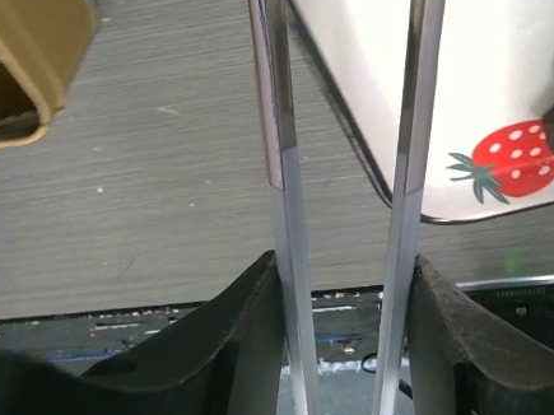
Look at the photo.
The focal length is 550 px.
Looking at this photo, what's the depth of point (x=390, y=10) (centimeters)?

21.2 cm

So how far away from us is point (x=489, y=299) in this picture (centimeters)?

37.3 cm

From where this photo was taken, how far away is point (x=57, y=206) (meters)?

0.335 m

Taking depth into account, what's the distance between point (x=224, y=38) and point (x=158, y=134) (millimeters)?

69 mm

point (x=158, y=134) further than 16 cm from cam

Yes

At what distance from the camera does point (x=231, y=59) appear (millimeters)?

242 mm

